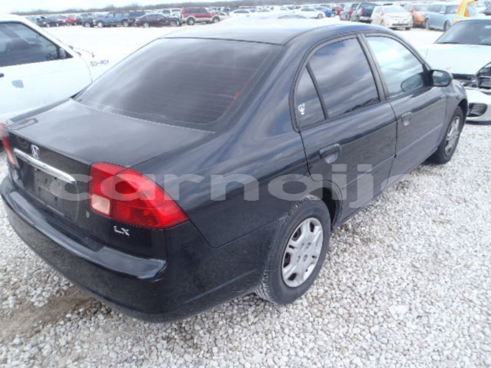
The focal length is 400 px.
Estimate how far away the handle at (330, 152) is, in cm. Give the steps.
Endpoints: (320, 157), (341, 147)
Actual size: about 12.2 cm
Size in the image = sqrt((341 - 320)^2 + (157 - 147)^2) = 23 px
Distance from the camera = focal length * actual size / size in the image = 400 * 12.2 / 23 = 212.2 cm
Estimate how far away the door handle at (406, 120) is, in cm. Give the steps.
Endpoints: (406, 112), (406, 126)
Actual size: about 9.5 cm
Size in the image = 126 - 112 = 14 px
Distance from the camera = focal length * actual size / size in the image = 400 * 9.5 / 14 = 271.4 cm
